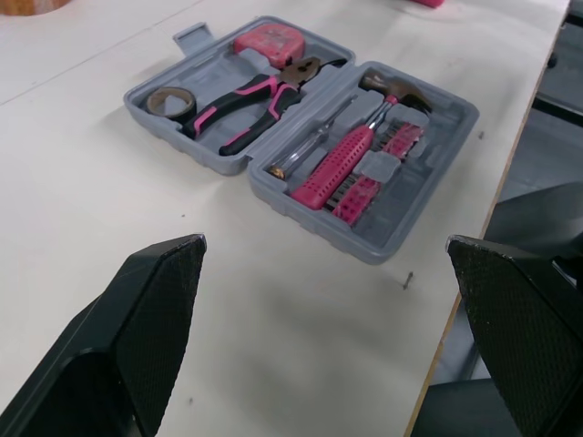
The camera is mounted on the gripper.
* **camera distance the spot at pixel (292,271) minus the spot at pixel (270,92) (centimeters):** -9.2
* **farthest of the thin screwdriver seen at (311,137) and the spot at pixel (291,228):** thin screwdriver seen at (311,137)
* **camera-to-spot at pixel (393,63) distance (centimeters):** 38.7
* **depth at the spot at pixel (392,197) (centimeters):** 26.1
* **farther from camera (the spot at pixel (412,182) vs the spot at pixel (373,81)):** spot at pixel (373,81)
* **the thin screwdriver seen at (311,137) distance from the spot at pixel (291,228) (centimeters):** 8.5
